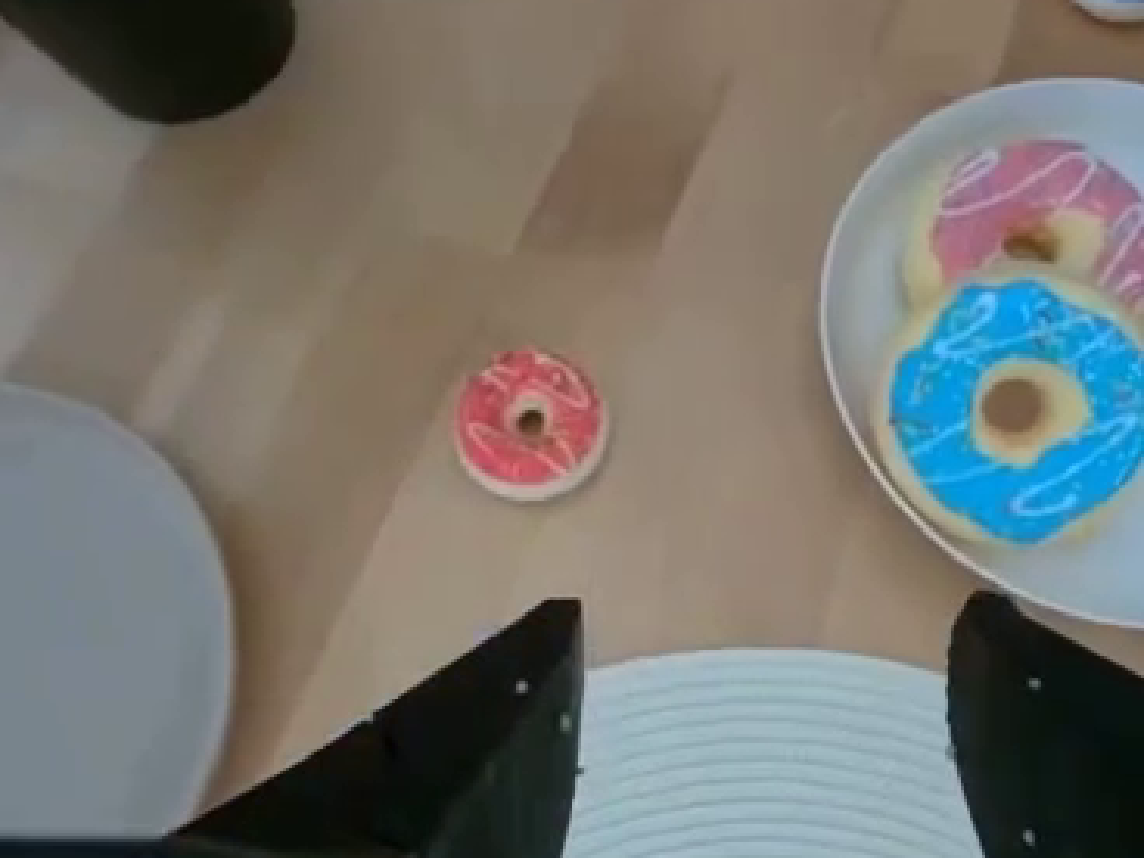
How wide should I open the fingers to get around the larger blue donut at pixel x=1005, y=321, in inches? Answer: 2.8 in
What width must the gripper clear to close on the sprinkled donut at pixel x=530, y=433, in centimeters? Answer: 4.8 cm
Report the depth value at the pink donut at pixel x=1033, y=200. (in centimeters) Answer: 32.8 cm
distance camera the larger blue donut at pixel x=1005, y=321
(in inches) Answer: 11.3 in
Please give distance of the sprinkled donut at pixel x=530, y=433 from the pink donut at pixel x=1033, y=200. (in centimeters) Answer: 18.1 cm
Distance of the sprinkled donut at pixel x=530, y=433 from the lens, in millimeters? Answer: 323 mm
